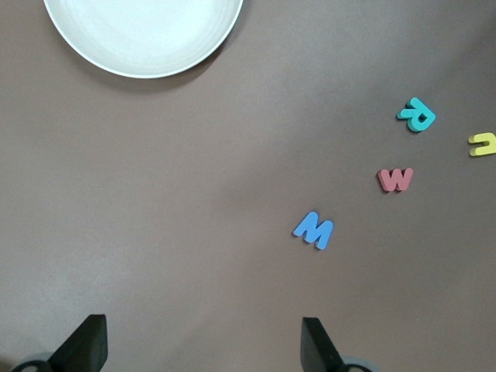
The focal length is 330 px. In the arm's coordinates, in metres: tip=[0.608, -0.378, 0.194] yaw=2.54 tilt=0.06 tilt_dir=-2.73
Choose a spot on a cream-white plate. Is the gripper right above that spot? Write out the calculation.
Cream-white plate: pixel (139, 38)
Where the gripper would land: (211, 258)
Gap right in the picture ≈ -0.069 m
Gap up in the picture ≈ 0.234 m
Picture right, in the arm's axes = (cos(yaw), sin(yaw)) = (cos(2.54), sin(2.54)) = (-0.824, 0.566)
Picture up, in the arm's axes = (-sin(yaw), cos(yaw)) = (-0.566, -0.824)
Move = gap right * picture right + gap up * picture up = -0.069 * (-0.824, 0.566) + 0.234 * (-0.566, -0.824) = (-0.076, -0.232) m
Goal = tip + move = (0.608, -0.378) + (-0.076, -0.232) = (0.532, -0.610) m
Distance to move = sqrt((-0.076)^2 + (-0.232)^2) = 0.244 m
Lined up (within 0.02 m)? 0.244 >= 0.02, so no
